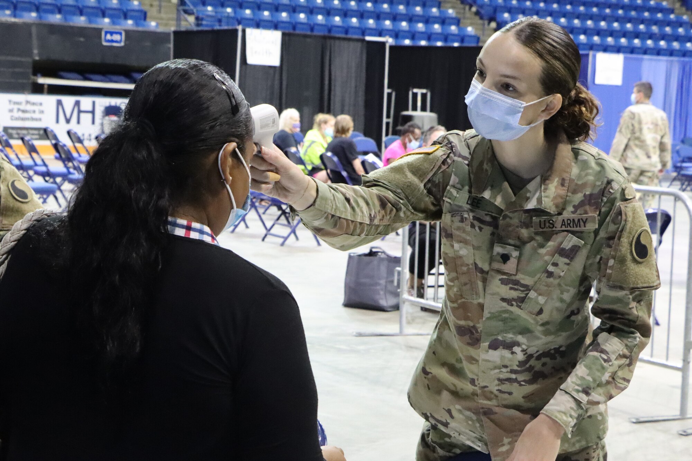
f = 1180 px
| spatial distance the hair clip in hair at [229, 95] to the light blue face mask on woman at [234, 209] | 0.17 metres |
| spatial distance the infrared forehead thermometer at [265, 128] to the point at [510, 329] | 0.55 metres |
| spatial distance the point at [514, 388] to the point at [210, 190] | 0.69 metres |
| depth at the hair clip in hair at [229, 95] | 1.68 metres |
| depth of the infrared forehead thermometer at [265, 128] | 1.96 metres |
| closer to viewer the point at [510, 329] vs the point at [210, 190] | The point at [210, 190] |
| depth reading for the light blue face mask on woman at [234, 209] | 1.74 metres |
